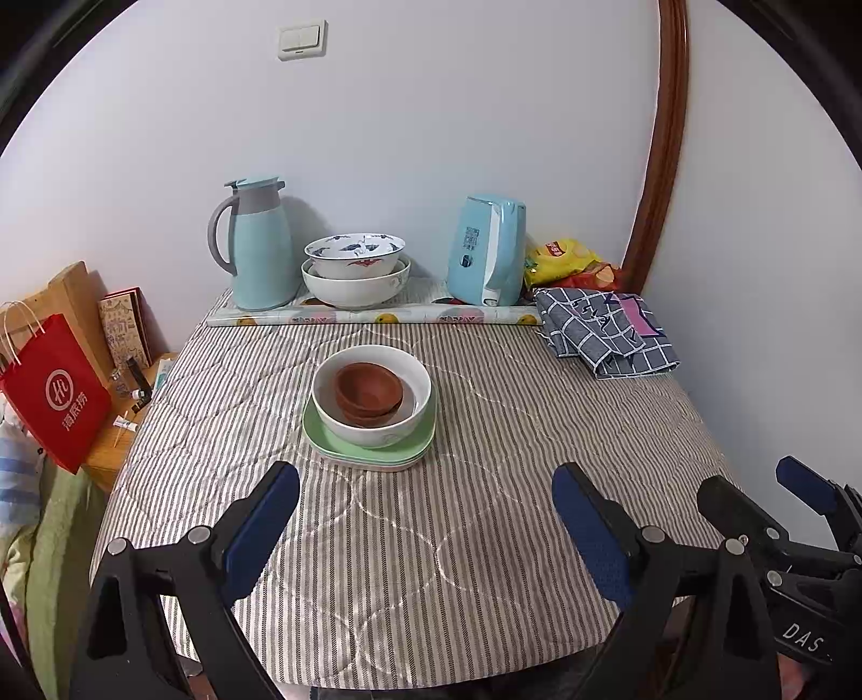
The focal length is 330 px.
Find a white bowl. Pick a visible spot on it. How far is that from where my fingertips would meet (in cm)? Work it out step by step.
Where the fingertips would meet: pixel (425, 460), depth ~ 13.1 cm
White bowl: pixel (379, 436), depth ~ 29.7 cm
Ahead = object depth - fingertip depth = 29.7 - 13.1 = 16.6 cm
Right of the fingertips ~ -4.2 cm
Down from the fingertips ~ 2.2 cm
Distance = sqrt(ahead**2 + right**2 + down**2) = sqrt(16.6**2 + (-4.2)**2 + 2.2**2) = 17.3 cm
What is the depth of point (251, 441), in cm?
34.8
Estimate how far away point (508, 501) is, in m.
0.320
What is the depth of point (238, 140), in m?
0.448
